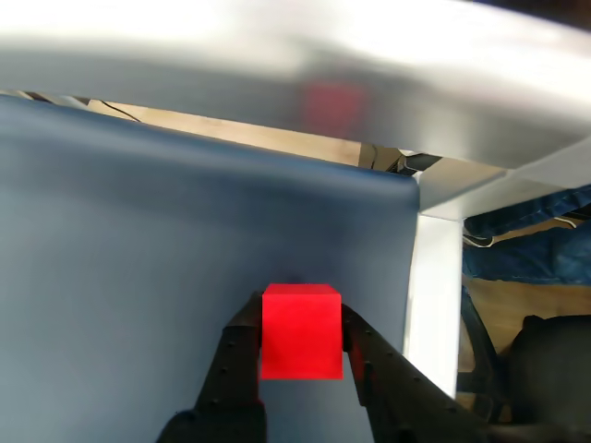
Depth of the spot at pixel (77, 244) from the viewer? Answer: 5.7 inches
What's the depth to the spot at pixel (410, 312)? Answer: 5.5 inches
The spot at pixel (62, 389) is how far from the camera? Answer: 5.6 inches
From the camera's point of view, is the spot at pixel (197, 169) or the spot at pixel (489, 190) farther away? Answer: The spot at pixel (197, 169)
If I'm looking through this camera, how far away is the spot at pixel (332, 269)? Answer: 5.7 inches
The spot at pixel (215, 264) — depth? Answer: 5.7 inches
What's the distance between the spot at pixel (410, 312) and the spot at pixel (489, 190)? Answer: 3.2 inches
